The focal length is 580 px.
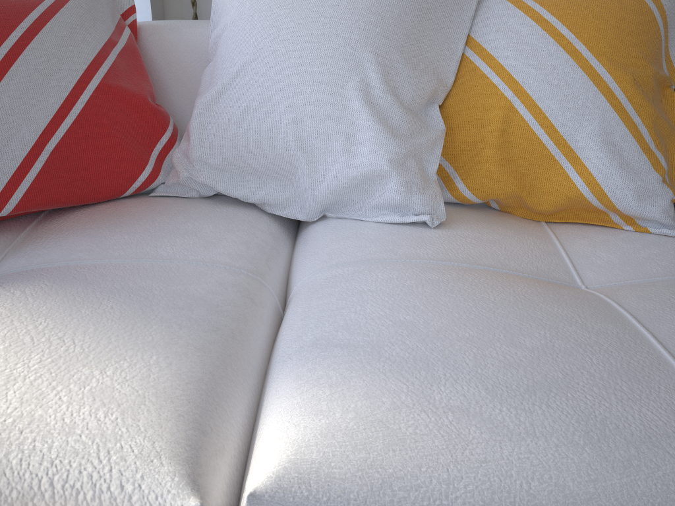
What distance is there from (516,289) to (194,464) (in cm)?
43

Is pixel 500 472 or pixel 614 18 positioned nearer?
pixel 500 472

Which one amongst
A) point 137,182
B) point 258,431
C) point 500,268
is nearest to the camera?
point 258,431

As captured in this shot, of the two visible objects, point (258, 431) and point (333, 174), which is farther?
point (333, 174)

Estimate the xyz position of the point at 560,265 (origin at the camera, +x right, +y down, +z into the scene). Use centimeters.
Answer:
(32, 2, 85)

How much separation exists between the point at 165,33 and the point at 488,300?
89cm

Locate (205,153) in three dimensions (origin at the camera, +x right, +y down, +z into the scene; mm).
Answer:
(-227, -170, 1005)

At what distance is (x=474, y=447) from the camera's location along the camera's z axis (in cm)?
47

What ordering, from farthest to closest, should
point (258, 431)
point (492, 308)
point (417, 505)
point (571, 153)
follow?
1. point (571, 153)
2. point (492, 308)
3. point (258, 431)
4. point (417, 505)

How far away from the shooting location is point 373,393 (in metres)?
0.51

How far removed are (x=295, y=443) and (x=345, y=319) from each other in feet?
0.63

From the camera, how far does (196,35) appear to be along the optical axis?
119cm

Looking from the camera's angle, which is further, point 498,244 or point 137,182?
point 137,182

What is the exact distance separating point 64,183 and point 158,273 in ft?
1.00

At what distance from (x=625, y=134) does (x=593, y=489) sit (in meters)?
0.63

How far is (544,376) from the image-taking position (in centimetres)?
54

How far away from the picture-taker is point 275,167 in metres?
0.98

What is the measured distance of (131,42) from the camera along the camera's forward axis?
1.09m

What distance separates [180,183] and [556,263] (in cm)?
64

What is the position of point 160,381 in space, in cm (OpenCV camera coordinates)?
(-16, 12, 53)

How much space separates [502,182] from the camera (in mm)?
945

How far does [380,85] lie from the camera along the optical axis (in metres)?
0.91

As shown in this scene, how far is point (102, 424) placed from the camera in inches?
18.9
